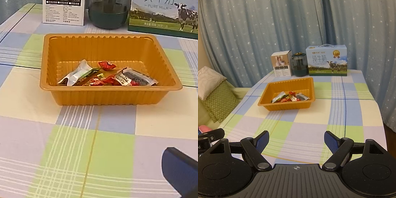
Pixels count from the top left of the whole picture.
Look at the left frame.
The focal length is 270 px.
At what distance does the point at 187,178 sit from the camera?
11.2 cm

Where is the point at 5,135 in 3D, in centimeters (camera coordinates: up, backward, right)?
(-6.6, -46.4, -16.6)

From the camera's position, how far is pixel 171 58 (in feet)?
2.35

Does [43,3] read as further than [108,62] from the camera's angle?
Yes

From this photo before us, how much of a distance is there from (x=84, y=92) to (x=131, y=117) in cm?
10.6

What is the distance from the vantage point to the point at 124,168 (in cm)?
43.2

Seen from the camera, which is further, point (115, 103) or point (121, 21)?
point (121, 21)

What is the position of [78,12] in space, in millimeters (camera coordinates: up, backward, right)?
(270, -814, -62)

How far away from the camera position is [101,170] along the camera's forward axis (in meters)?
0.43

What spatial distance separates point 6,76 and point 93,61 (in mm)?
215

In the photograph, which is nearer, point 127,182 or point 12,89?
point 127,182

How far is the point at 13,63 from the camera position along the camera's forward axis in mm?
643

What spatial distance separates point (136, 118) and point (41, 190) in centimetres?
23.7

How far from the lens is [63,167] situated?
1.390 ft

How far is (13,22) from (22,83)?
1.118ft

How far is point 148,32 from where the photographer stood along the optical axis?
2.730 feet

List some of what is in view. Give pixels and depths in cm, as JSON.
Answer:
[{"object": "blue milk carton", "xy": [173, 4], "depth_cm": 77.0}, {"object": "checked-cloth table", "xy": [95, 144], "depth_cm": 46.8}, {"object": "orange ribbed plastic tray", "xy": [110, 95], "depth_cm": 52.0}]

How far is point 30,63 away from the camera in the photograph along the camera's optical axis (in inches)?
25.56
